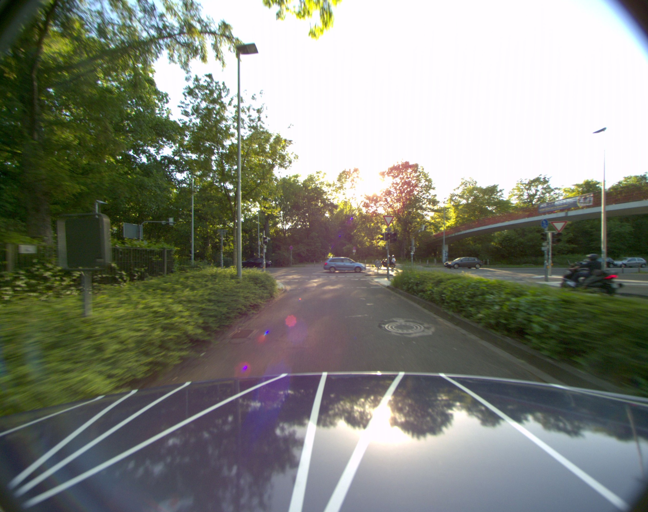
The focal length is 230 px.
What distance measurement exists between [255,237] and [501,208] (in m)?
49.2

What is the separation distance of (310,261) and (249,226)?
14487mm

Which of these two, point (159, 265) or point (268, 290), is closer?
point (268, 290)

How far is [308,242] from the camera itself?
49.7 meters

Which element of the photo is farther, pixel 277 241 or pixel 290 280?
pixel 277 241

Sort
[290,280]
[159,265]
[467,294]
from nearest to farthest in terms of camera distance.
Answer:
[467,294]
[159,265]
[290,280]

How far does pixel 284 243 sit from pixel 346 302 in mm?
42548

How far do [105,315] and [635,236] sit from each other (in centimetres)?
6660

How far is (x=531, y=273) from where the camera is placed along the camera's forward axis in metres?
22.4

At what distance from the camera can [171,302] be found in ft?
15.9

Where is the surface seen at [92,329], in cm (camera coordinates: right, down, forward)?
(-296, 90, 288)

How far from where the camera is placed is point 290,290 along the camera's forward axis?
39.0 ft

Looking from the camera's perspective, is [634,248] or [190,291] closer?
[190,291]

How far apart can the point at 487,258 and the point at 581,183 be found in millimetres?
26044

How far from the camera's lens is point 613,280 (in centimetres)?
808

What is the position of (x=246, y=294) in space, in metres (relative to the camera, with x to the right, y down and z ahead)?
(-2.33, 1.07, 6.74)

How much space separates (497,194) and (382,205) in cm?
2493

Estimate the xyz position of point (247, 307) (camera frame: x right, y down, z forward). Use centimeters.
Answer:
(-202, 125, 587)

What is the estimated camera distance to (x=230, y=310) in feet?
16.3

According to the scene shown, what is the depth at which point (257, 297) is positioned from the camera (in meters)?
6.79

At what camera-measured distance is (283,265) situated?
117 ft

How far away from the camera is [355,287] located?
42.5ft

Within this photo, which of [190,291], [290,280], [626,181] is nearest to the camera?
[190,291]
